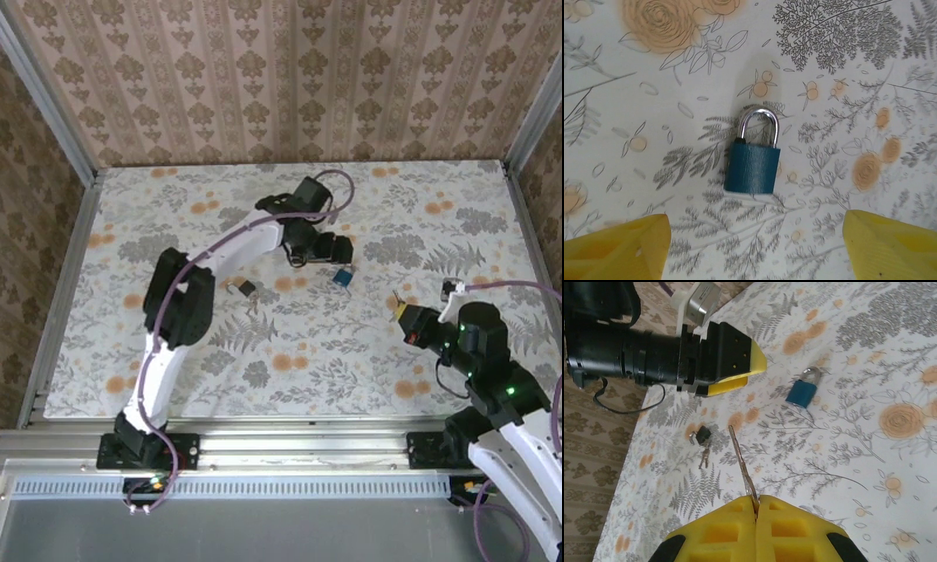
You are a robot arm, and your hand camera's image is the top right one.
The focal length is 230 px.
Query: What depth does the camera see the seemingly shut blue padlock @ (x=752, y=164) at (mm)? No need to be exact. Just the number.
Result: 155
